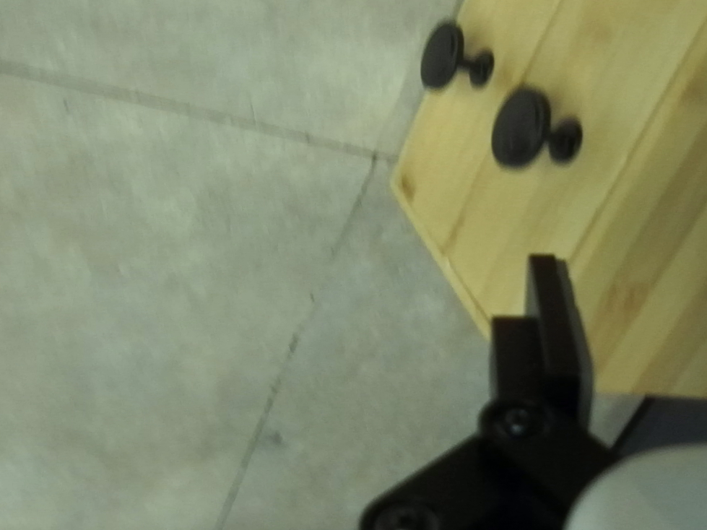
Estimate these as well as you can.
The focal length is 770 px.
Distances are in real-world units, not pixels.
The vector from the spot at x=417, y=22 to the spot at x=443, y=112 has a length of 46 mm.
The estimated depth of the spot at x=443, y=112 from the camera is 361 mm.
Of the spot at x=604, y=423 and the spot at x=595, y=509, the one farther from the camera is the spot at x=604, y=423.
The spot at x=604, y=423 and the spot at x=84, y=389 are 389 mm apart.
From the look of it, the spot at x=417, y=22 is 367 mm from the camera.
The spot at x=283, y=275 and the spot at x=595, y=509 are 362 mm apart.
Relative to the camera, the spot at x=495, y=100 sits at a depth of 322 mm.
